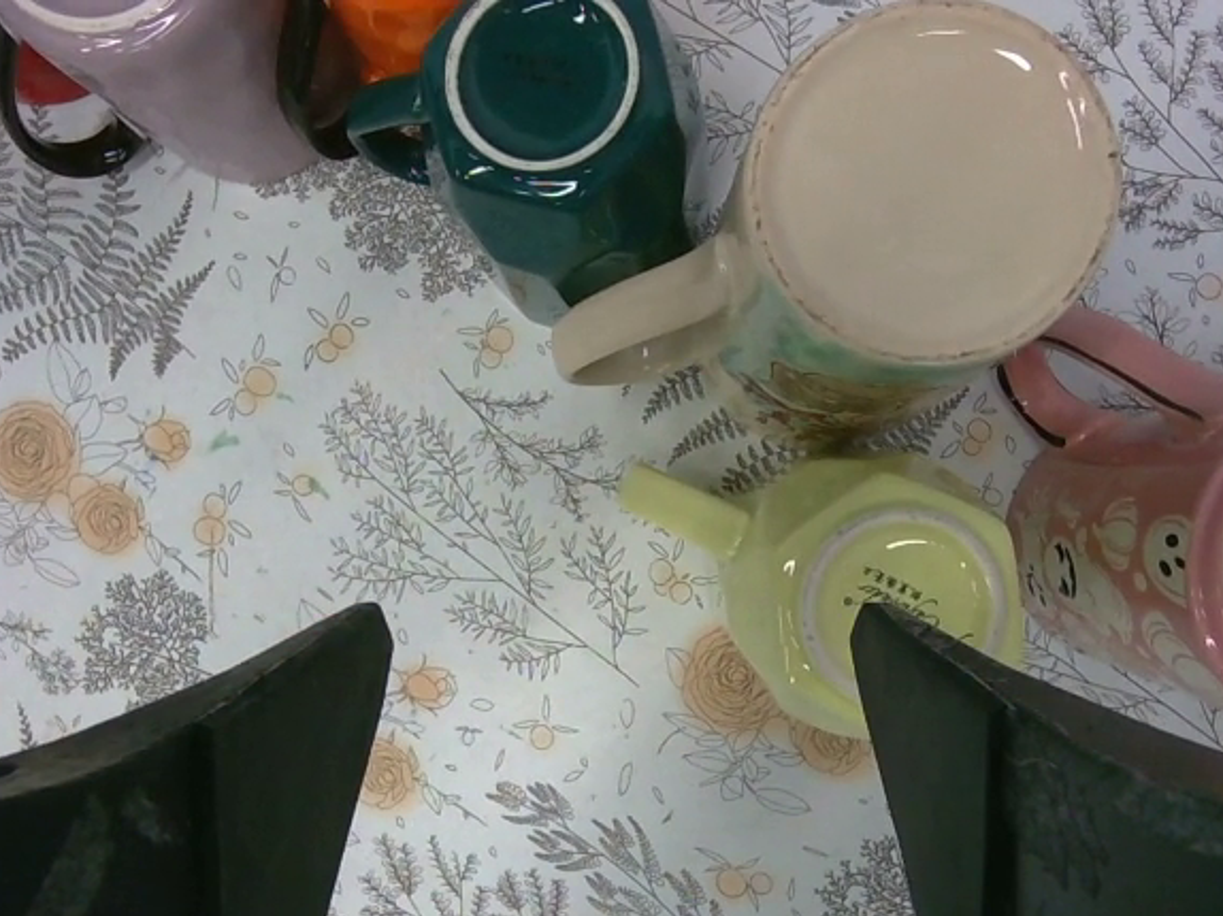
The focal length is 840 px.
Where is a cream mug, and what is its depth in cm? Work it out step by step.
Position in the image: (921, 211)
Opposite edges: (748, 152), (985, 366)
Size in pixels = sqrt((985 - 748)^2 + (366 - 152)^2) = 319 px
Physical size: about 6.4 cm
Distance from the camera = focal length * physical size / size in pixels = 840 * 6.4 / 319 = 16.9 cm
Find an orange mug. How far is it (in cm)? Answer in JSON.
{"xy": [390, 33], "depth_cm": 24.3}
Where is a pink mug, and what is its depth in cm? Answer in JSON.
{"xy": [1153, 522], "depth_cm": 20.4}
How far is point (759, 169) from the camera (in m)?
0.167
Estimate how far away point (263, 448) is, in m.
0.319
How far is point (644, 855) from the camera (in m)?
0.313
